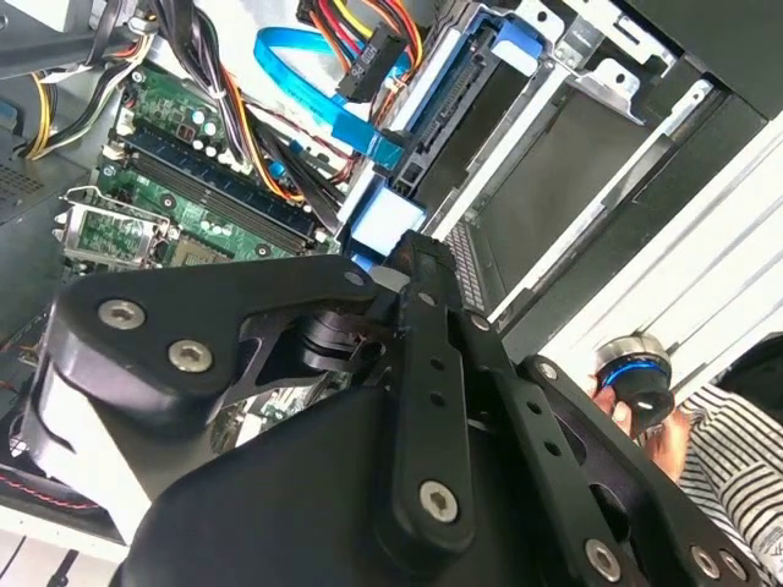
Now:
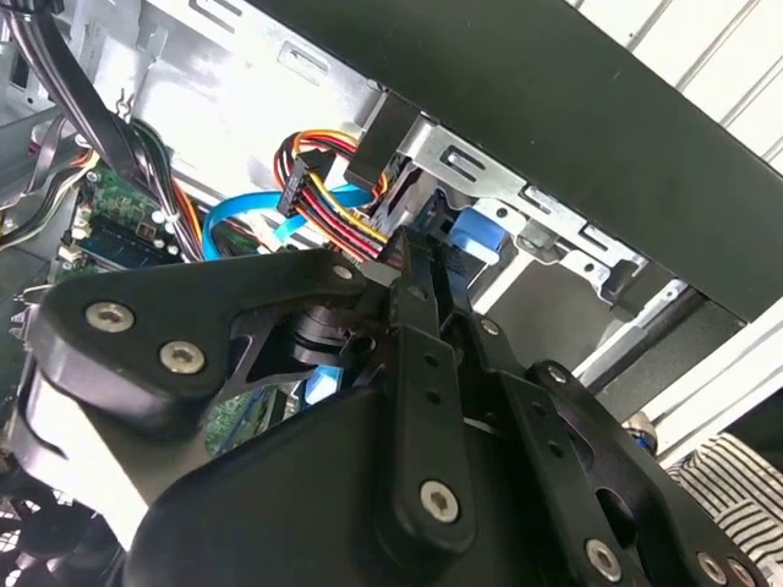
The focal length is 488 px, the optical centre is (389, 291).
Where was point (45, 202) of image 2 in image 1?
[92, 102]
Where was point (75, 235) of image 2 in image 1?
[120, 132]
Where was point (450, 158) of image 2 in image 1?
out of view
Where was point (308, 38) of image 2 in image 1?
out of view
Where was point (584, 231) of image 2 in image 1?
[618, 23]
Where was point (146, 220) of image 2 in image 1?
[186, 122]
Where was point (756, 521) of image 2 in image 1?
[768, 483]
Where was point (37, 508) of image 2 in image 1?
hidden
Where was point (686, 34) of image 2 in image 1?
out of view
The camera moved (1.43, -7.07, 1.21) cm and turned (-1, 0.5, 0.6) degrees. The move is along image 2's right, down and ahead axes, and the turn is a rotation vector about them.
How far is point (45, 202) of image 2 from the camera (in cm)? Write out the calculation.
Match in image 1: (92, 102)
Lens distortion: small
Corrected for the turn = (92, 102) rotated by (1, -0.5, -0.6) degrees = (82, 94)
Disparity in y = 94 - 202 = -108 px
Pixels from centre = 94 - 291 = -197 px
Depth = (focal length * move down - pixels from centre * move ahead) / disparity = (488 * (-7.07) - (-197) * 1.21) / (-108) = (-3450.16 - (-238.37)) / (-108) = -3211.79 / (-108) = 29.7 cm
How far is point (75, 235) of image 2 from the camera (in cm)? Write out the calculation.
Match in image 1: (120, 132)
Lens distortion: small
Corrected for the turn = (120, 132) rotated by (1, -0.5, -0.6) degrees = (111, 125)
Disparity in y = 125 - 235 = -110 px
Pixels from centre = 125 - 291 = -166 px
Depth = (focal length * move down - pixels from centre * move ahead) / disparity = (488 * (-7.07) - (-166) * 1.21) / (-110) = (-3450.16 - (-200.86)) / (-110) = -3249.3 / (-110) = 29.5 cm
